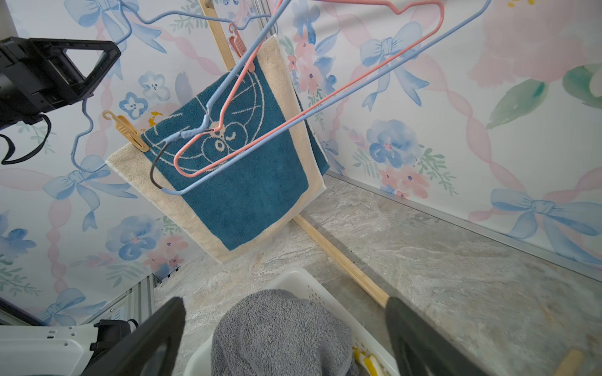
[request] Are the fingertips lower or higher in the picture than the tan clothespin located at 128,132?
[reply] The fingertips are lower in the picture.
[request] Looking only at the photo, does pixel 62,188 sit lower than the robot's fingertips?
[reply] No.
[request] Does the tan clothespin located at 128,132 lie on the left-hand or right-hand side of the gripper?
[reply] Left, as far as I can tell.
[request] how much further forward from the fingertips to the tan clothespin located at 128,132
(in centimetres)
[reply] It's 28.5 cm.
